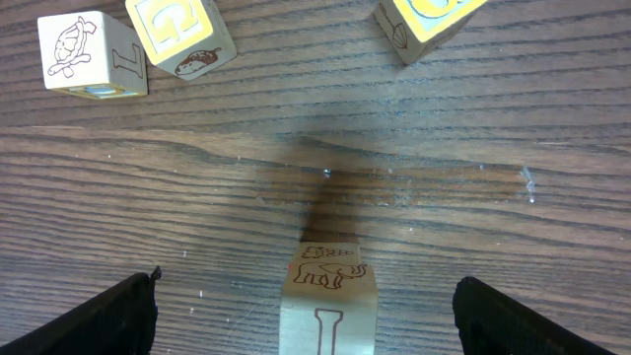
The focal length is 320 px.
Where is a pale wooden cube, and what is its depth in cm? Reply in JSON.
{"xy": [329, 301], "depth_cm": 9.5}
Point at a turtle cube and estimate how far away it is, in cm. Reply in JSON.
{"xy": [93, 53], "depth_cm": 13.5}
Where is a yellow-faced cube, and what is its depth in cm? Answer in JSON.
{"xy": [421, 23], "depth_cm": 11.9}
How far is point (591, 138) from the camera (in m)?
0.143
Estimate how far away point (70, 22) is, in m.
0.135
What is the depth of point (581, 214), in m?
0.146
